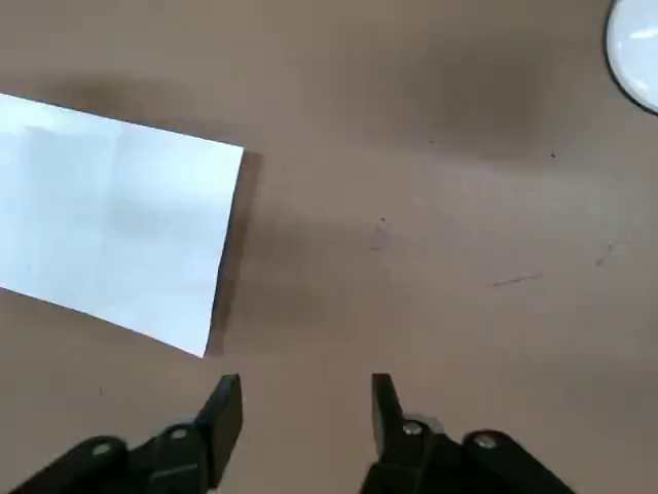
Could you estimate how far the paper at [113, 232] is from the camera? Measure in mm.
415 mm
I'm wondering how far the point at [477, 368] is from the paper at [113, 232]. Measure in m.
0.388 m
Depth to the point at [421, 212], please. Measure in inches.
14.2 in
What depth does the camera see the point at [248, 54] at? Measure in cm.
37.6 cm
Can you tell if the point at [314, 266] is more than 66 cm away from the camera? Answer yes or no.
no
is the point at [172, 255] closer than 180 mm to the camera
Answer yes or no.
no
